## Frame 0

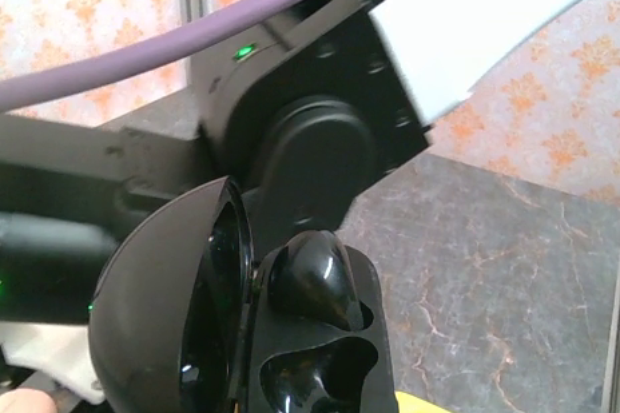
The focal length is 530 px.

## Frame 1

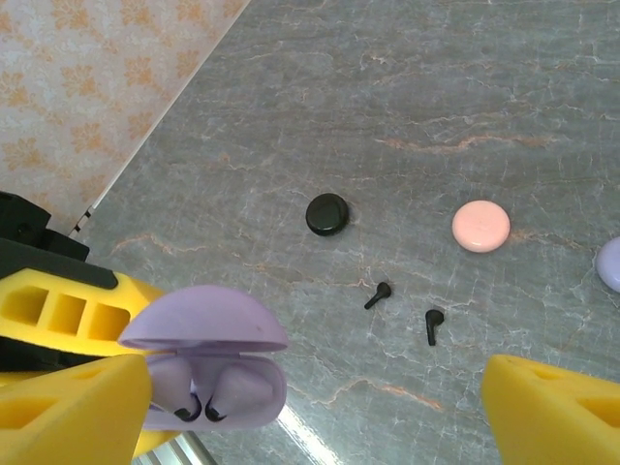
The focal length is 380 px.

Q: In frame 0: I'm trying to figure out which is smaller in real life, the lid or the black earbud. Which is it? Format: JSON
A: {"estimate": "black earbud"}
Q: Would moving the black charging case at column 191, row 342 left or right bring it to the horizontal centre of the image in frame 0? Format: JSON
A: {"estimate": "right"}
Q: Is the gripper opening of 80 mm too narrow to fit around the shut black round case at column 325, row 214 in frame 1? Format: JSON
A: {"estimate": false}
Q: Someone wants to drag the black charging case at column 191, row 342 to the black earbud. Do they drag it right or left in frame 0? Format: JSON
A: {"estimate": "right"}
